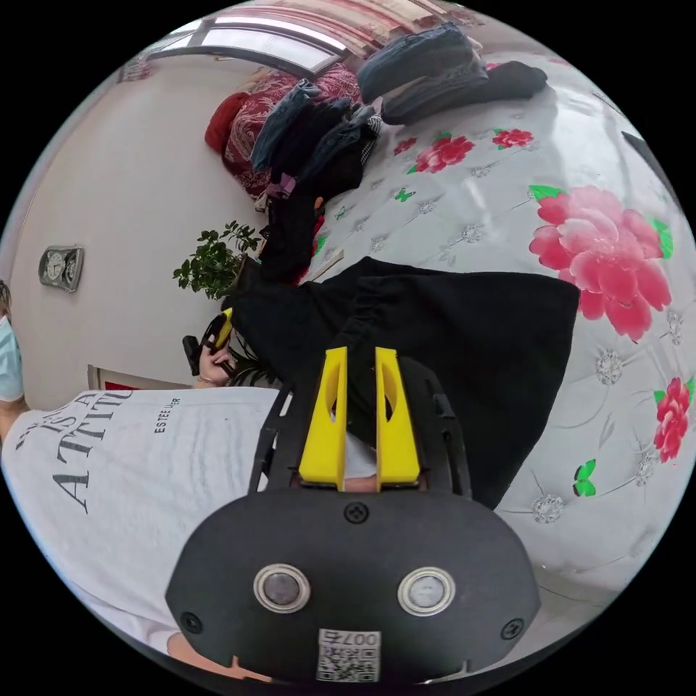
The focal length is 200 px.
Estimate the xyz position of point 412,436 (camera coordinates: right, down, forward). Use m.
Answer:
(0.024, 0.031, 0.068)

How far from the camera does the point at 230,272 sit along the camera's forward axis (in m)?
0.78

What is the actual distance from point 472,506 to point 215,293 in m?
0.96

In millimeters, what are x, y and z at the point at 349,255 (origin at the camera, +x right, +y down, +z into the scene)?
(5, -229, 445)

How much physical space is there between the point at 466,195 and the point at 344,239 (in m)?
0.32

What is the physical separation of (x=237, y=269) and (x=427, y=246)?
2.700 feet

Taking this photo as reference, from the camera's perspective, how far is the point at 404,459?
61 mm

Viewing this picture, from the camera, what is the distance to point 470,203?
223mm

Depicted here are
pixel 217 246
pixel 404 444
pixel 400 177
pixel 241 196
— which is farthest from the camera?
pixel 241 196

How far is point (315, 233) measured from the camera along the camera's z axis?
24.75 inches

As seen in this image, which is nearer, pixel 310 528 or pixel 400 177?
pixel 310 528

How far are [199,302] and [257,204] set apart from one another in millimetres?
721

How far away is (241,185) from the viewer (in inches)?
38.53

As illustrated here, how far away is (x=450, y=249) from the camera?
0.24m

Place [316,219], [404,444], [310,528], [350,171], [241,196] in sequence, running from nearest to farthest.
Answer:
[310,528], [404,444], [350,171], [316,219], [241,196]

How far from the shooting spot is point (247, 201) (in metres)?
1.04

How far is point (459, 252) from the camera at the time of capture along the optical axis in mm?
234

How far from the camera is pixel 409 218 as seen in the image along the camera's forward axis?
31.8cm

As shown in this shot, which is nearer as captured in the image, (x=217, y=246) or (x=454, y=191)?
(x=454, y=191)

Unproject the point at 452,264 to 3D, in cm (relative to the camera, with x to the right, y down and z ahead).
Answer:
(14.5, -12.2, 24.1)

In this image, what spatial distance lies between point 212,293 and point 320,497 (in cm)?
93.2

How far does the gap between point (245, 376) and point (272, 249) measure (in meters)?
0.79

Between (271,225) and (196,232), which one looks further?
(196,232)
